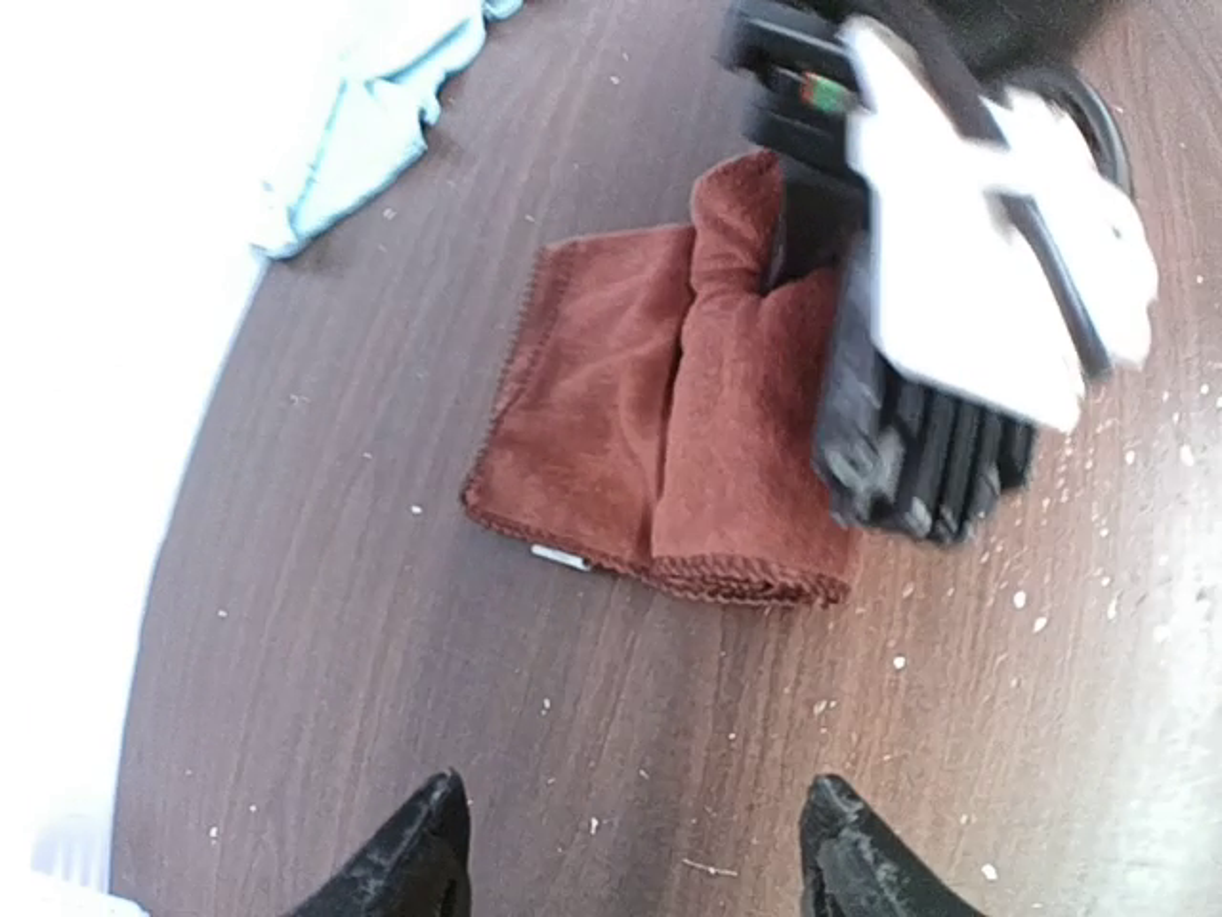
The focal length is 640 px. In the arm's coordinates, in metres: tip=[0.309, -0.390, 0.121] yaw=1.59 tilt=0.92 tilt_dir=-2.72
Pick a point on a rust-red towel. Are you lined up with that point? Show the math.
Rust-red towel: at (646, 453)
Spot straight below the gripper: (793, 770)
Gap right in the picture ≈ -0.044 m
Gap up in the picture ≈ 0.109 m
Picture right, in the arm's axes = (cos(yaw), sin(yaw)) = (cos(1.59), sin(1.59)) = (-0.019, 1.000)
Picture up, in the arm's axes = (-sin(yaw), cos(yaw)) = (-1.000, -0.019)
Move = gap right × picture right + gap up × picture up = -0.044 × (-0.019, 1.000) + 0.109 × (-1.000, -0.019) = (-0.108, -0.046) m
New position = tip + move = (0.309, -0.390) + (-0.108, -0.046) = (0.201, -0.436) m
Distance to move = √((-0.108)² + (-0.046)²) = 0.117 m
Lined up (within 0.02 m)? 0.117 ≥ 0.02, so no
